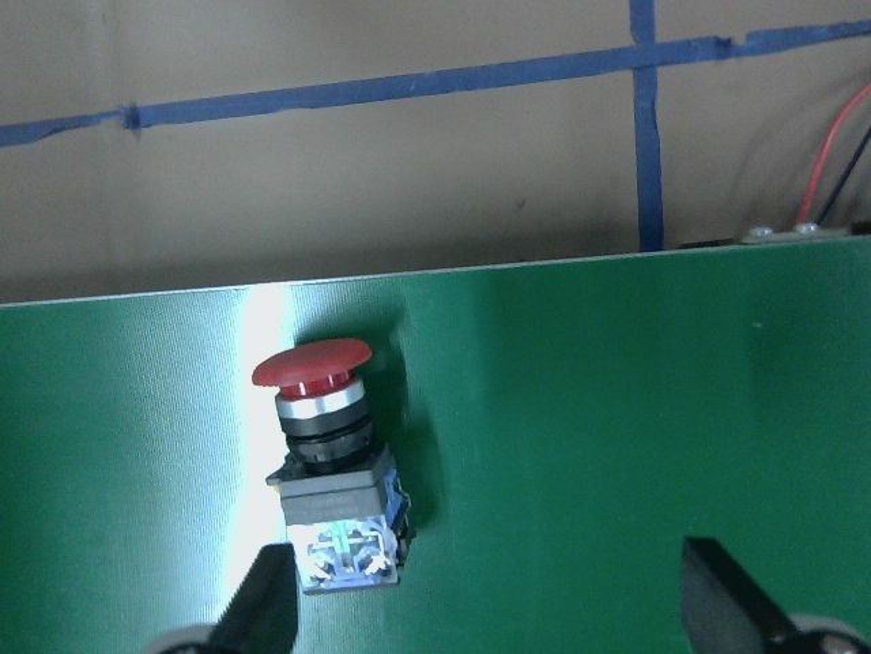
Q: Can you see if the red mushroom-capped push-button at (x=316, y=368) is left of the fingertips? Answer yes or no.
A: Yes.
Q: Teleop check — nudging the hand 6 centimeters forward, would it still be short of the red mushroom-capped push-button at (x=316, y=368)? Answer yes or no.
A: No.
